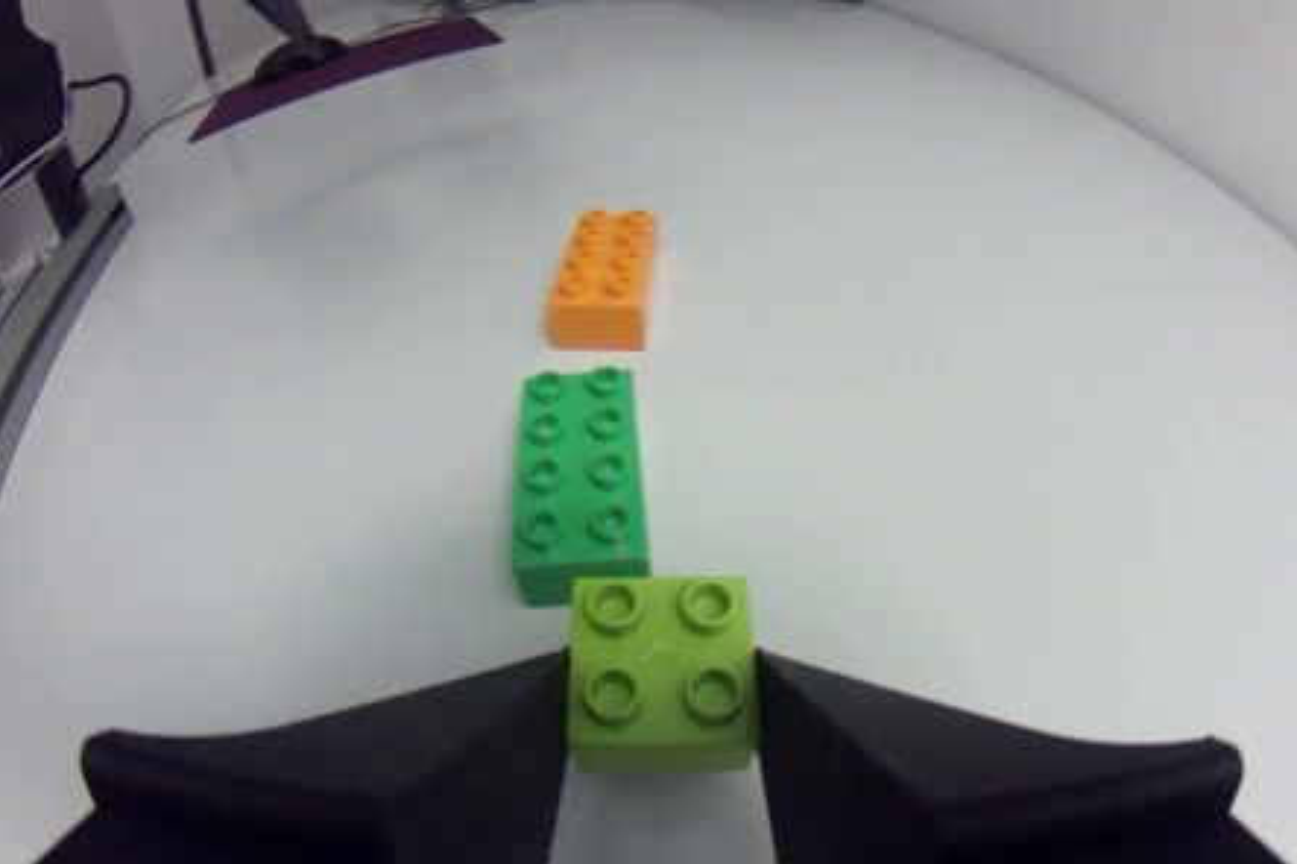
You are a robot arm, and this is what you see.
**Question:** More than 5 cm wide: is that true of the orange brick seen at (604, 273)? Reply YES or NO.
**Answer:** NO

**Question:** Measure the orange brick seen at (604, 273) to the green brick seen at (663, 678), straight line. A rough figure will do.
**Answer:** The orange brick seen at (604, 273) and the green brick seen at (663, 678) are 15 cm apart.

